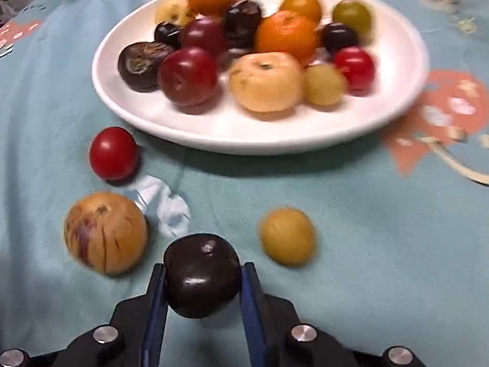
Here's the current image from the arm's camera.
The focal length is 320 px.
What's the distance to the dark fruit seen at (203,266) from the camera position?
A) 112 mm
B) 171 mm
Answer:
A)
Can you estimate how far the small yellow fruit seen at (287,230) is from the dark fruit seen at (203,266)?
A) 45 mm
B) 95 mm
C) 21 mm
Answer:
A)
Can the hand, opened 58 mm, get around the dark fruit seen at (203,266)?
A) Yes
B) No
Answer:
A)
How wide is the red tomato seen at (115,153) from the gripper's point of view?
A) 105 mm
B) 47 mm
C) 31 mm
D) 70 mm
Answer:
C)
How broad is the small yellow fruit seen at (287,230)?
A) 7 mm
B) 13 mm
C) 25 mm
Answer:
C)
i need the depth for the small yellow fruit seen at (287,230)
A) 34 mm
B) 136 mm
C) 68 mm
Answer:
B)
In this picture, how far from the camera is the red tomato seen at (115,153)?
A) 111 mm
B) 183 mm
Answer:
B)
